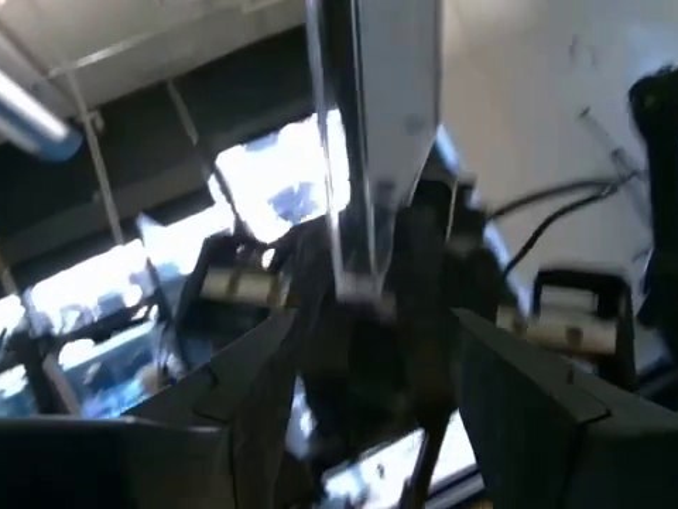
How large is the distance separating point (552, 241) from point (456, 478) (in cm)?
271.4

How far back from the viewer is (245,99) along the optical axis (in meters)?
3.87

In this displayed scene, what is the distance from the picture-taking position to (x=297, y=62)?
400.7cm

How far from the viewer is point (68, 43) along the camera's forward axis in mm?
3001

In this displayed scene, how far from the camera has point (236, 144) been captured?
148.66 inches

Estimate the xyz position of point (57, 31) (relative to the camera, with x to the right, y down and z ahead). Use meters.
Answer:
(-1.815, -1.433, 2.887)

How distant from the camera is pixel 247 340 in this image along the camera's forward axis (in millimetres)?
87

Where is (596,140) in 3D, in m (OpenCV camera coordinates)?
(1.651, -0.728, 2.961)

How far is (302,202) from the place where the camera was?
3.77 m

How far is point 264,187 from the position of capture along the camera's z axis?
3.74 meters

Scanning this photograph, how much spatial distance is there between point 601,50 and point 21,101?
9.975ft

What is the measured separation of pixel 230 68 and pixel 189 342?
414.3 cm

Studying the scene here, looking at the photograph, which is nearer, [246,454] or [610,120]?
[246,454]

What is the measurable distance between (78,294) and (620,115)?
3.85 metres

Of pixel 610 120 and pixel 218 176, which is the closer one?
pixel 610 120

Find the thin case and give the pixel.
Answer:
(382, 127)

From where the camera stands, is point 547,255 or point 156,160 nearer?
point 547,255

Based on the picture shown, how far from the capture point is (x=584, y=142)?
300.9cm
